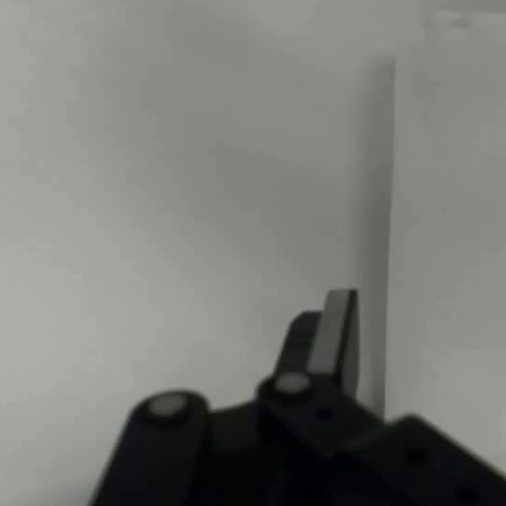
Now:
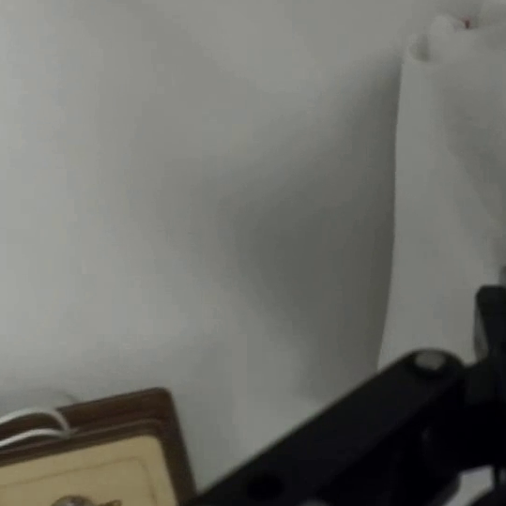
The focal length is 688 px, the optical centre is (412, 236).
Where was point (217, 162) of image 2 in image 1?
[438, 214]
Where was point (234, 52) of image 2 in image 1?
[449, 109]
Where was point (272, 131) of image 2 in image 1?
[487, 178]
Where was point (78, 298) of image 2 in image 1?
hidden
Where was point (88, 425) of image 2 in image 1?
hidden
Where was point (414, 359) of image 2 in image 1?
on the gripper
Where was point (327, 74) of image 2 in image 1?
out of view
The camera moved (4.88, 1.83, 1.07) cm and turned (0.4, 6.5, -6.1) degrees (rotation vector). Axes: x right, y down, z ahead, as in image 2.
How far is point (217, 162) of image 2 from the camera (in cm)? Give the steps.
Same point in image 1: (438, 214)
Lens distortion: small
With the camera's turn undone = (438, 214) rotated by (-0.4, -6.5, 6.1) degrees = (362, 217)
Disparity in x = 362 - 217 = 145 px
Pixels from centre = 362 - 412 = -50 px
Depth = (focal length · move right - pixels from centre · move ahead) / disparity = (688 · 4.88 - (-50) · 1.07) / 145 = (3357.44 - (-53.5)) / 145 = 3410.94 / 145 = 23.5 cm
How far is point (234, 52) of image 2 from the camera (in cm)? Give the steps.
Same point in image 1: (449, 109)
Lens distortion: small
With the camera's turn undone = (449, 109) rotated by (-0.4, -6.5, 6.1) degrees = (384, 115)
Disparity in x = 384 - 234 = 150 px
Pixels from centre = 384 - 412 = -28 px
Depth = (focal length · move right - pixels from centre · move ahead) / disparity = (688 · 4.88 - (-28) · 1.07) / 150 = (3357.44 - (-29.96)) / 150 = 3387.4 / 150 = 22.6 cm
